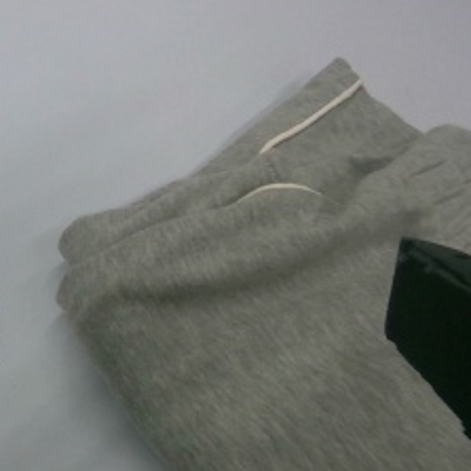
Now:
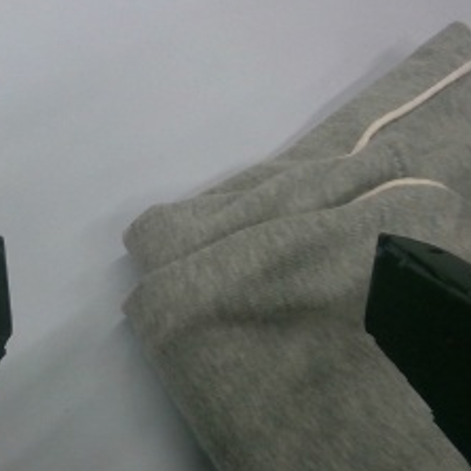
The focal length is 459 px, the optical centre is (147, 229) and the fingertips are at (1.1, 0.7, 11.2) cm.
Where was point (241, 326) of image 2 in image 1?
[142, 303]
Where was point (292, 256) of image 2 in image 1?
[178, 247]
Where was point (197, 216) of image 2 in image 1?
[112, 222]
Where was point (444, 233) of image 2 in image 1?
[304, 224]
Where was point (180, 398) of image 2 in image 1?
[98, 365]
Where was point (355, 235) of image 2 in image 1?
[230, 228]
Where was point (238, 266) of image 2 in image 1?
[137, 257]
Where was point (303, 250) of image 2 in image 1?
[187, 241]
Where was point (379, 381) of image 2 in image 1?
[254, 341]
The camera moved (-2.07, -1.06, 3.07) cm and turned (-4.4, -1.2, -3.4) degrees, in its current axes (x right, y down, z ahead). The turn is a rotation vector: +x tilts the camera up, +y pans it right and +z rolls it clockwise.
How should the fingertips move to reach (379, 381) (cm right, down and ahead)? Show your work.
In image 1: (254, 341)
Lens distortion: small
Corrected for the turn = (254, 341) rotated by (4.4, 1.2, 3.4) degrees = (257, 311)
Disparity in x = 257 - 379 = -122 px
Pixels from centre = 257 - 147 = 110 px
Depth = (focal length * move right - pixels from centre * move ahead) / disparity = (459 * (-2.07) - 110 * 3.07) / (-122) = (-950.13 - 337.7) / (-122) = -1287.83 / (-122) = 10.6 cm
Right of the camera = (x - centre x) * depth / focal length = (379 - 147) * 10.6 / 459 = 5.4 cm
Down from the camera = (y - centre y) * depth / focal length = (381 - 229) * 10.6 / 459 = 3.5 cm
Offset = (right, down, depth) - fingertips = (5.4, 3.5, 10.6) - (1.1, 0.7, 11.2) = (4.3, 2.8, -0.6) cm
If I closed now, would that point be between the fingertips? no
